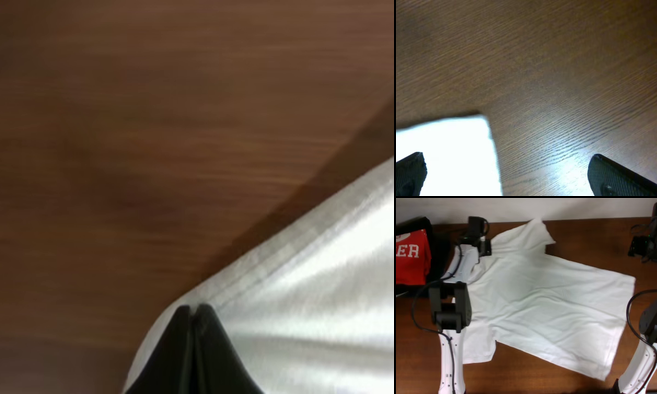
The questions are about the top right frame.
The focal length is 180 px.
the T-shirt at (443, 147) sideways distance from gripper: Left: 8.3cm.
